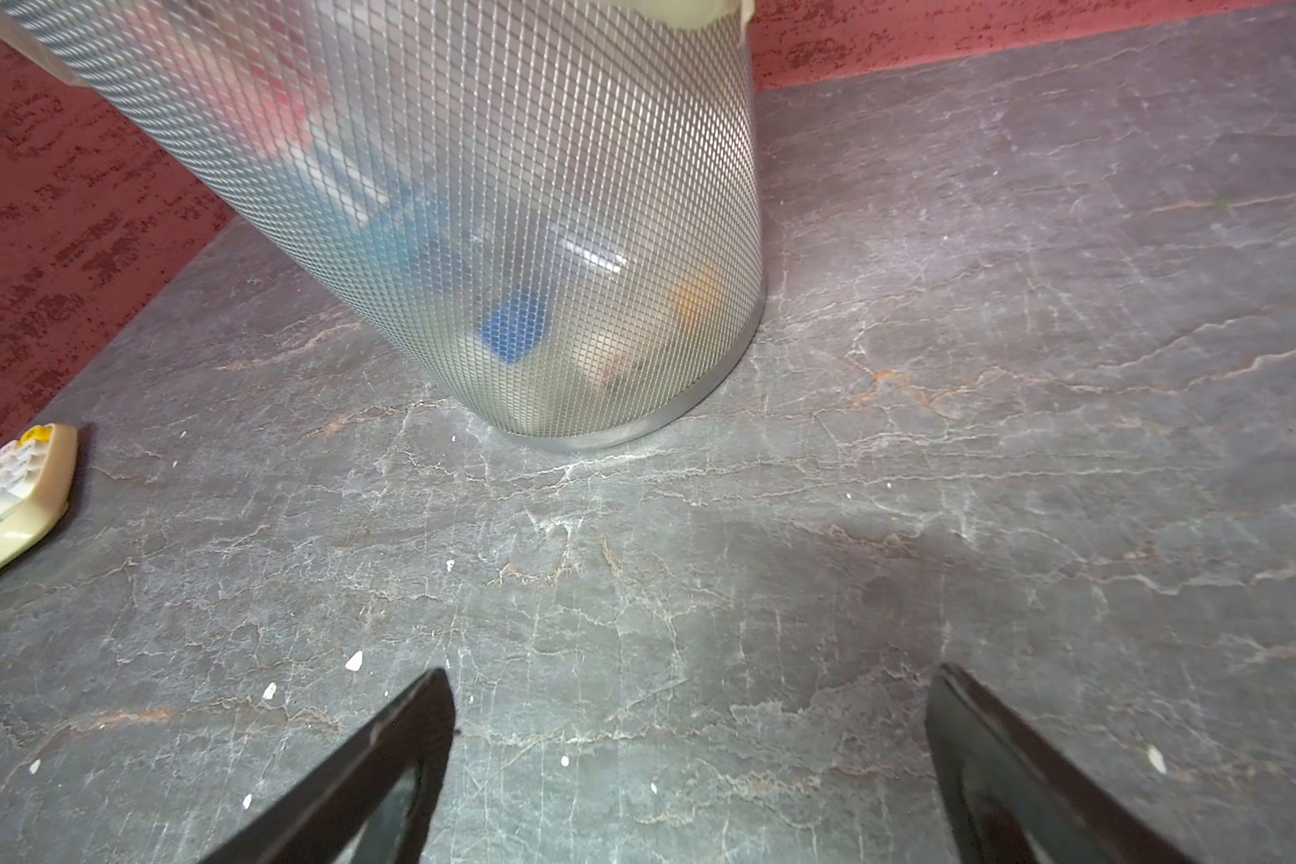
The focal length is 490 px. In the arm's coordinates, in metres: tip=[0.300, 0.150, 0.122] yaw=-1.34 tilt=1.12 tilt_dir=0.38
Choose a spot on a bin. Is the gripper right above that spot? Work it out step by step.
Bin: pixel (524, 188)
Where the gripper would land: (764, 745)
Offset right in the image: about -0.042 m
Offset up in the image: about 0.135 m
Image right, in the arm's axes = (cos(yaw), sin(yaw)) = (cos(-1.34), sin(-1.34)) = (0.229, -0.973)
Image up, in the arm's axes = (-sin(yaw), cos(yaw)) = (0.973, 0.229)
Move = offset right * image right + offset up * image up = -0.042 * (0.229, -0.973) + 0.135 * (0.973, 0.229) = (0.122, 0.072) m
New position = tip + move = (0.300, 0.150) + (0.122, 0.072) = (0.422, 0.222) m
Length of the move = sqrt(0.122^2 + 0.072^2) = 0.142 m
Lined up (within 0.02 m)? 0.142 >= 0.02, so no
